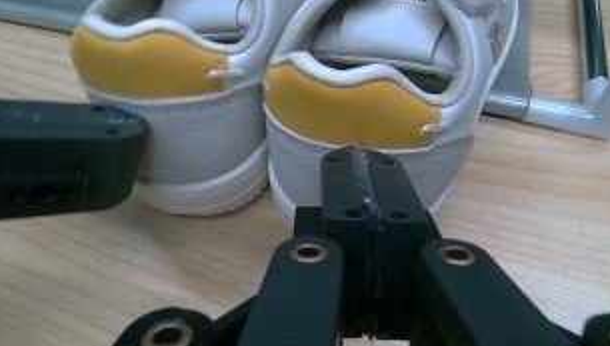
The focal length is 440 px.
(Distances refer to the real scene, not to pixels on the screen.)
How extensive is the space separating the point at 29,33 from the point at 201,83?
0.175 meters

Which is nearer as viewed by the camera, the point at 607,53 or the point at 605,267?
the point at 605,267

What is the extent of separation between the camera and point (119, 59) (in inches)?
4.44

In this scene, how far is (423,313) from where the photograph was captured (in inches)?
2.83

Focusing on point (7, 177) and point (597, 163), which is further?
point (597, 163)

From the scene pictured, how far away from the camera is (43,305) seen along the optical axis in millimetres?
145

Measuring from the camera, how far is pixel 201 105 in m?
0.121

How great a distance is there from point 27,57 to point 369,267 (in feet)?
0.731

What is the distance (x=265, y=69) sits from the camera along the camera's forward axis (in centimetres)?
12.4

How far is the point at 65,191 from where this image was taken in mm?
104

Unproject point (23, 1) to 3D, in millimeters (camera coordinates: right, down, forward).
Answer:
(-153, -94, 240)

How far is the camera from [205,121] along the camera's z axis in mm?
125

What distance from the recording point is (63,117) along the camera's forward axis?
0.107 metres

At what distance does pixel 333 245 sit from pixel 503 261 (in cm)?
9.7

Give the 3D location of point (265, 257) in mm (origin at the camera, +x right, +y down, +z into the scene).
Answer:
(-13, 29, 150)

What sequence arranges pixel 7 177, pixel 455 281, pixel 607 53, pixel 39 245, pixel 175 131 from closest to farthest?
pixel 455 281, pixel 7 177, pixel 175 131, pixel 39 245, pixel 607 53

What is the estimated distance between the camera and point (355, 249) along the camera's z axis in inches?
2.98

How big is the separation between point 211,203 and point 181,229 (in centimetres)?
2.0

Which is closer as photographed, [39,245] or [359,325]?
[359,325]

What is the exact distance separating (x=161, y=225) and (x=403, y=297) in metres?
0.110

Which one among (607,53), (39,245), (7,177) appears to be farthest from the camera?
(607,53)

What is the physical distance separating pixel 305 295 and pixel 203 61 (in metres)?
0.075

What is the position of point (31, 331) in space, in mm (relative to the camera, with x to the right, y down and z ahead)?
(-86, 50, 139)
